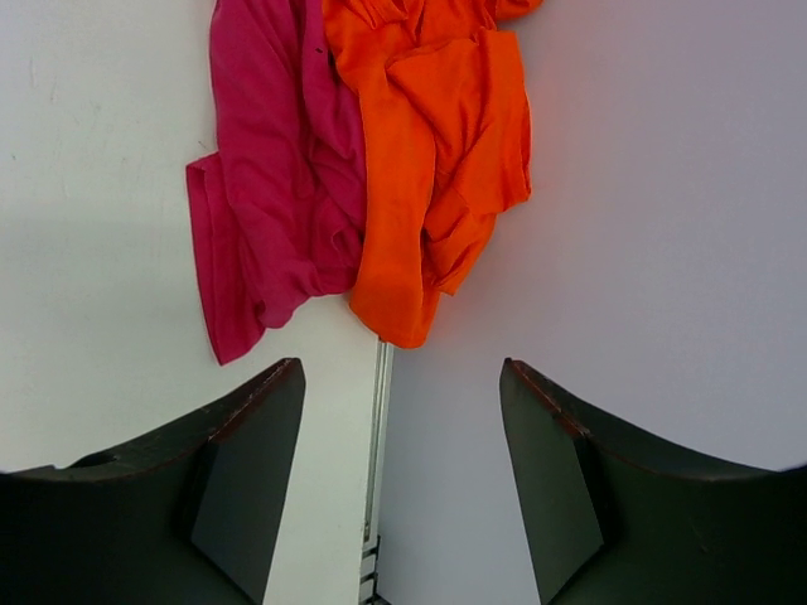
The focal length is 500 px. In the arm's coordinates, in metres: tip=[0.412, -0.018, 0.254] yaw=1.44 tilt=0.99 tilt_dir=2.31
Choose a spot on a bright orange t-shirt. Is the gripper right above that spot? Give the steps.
Bright orange t-shirt: at (436, 151)
Where the gripper would land: (140, 292)
Gap right in the picture: about 0.210 m
Gap up in the picture: about 0.100 m
Picture right, in the arm's axes = (cos(yaw), sin(yaw)) = (cos(1.44), sin(1.44)) = (0.130, 0.991)
Picture up, in the arm's axes = (-sin(yaw), cos(yaw)) = (-0.991, 0.130)
Move = gap right * picture right + gap up * picture up = 0.210 * (0.130, 0.991) + 0.100 * (-0.991, 0.130) = (-0.072, 0.221) m
Target = tip + move = (0.412, -0.018) + (-0.072, 0.221) = (0.340, 0.203) m
Length of the move = sqrt((-0.072)^2 + 0.221^2) = 0.232 m
Lined up (within 0.02 m)? 0.232 >= 0.02, so no
